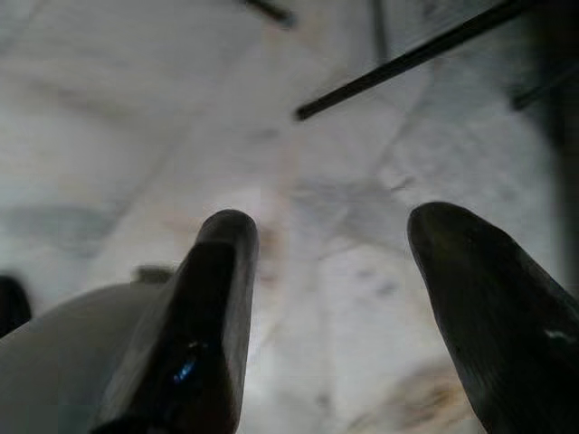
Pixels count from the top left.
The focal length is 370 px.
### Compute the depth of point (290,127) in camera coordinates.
25.7 inches

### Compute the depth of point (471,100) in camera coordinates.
31.7 inches

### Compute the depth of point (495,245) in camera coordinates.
2.8 inches

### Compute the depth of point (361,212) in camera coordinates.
26.2 inches

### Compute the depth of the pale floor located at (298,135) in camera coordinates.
25.7 inches

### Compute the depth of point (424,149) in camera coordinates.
28.4 inches

